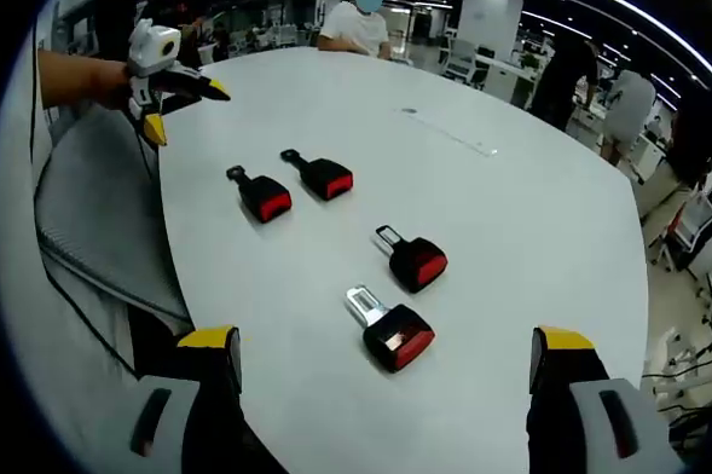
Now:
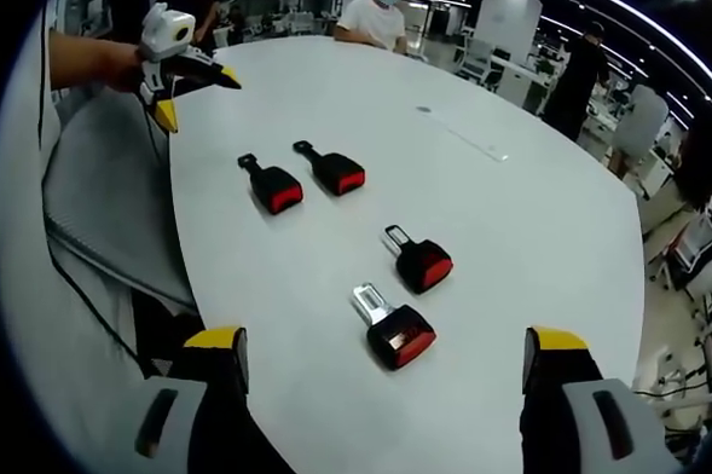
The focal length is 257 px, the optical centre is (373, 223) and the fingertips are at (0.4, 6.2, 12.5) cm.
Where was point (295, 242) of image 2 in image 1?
[286, 249]
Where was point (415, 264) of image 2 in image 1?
[408, 262]
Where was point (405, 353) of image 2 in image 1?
[403, 354]
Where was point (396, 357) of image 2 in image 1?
[394, 358]
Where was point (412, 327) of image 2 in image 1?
[409, 326]
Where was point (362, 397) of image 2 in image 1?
[361, 400]
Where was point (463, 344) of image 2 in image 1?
[463, 341]
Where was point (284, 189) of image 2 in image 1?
[273, 197]
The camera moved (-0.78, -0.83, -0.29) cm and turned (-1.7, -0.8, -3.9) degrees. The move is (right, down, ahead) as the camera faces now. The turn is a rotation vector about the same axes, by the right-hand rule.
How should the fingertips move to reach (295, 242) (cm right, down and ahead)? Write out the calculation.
Match in image 1: (286, 249)
Lens distortion: small
Without the rotation = (286, 249) rotated by (1.7, 0.8, 3.9) degrees = (289, 235)
Disparity in y = 235 - 242 = -7 px, too small to triangulate
Depth ~ 30.4 cm
Right of the camera ~ -9.6 cm
Down from the camera ~ 2.3 cm
From the fingertips = (right, down, depth) - fingertips = (-9.6, 2.3, 30.4) - (0.4, 6.2, 12.5) = (-10.0, -3.9, 17.9) cm
Between the fingers? no
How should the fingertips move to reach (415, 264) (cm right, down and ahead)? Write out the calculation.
Match in image 1: (408, 262)
Lens distortion: small
Without the rotation = (408, 262) rotated by (1.7, 0.8, 3.9) degrees = (409, 257)
Disparity in y = 257 - 264 = -7 px, too small to triangulate
Depth ~ 27.7 cm
Right of the camera = (x - centre x) * depth / focal length = (415 - 373) * 27.7 / 257 = 4.5 cm
Down from the camera = (y - centre y) * depth / focal length = (264 - 223) * 27.7 / 257 = 4.4 cm
From the fingertips = (right, down, depth) - fingertips = (4.5, 4.4, 27.7) - (0.4, 6.2, 12.5) = (4.1, -1.8, 15.2) cm
Between the fingers? no
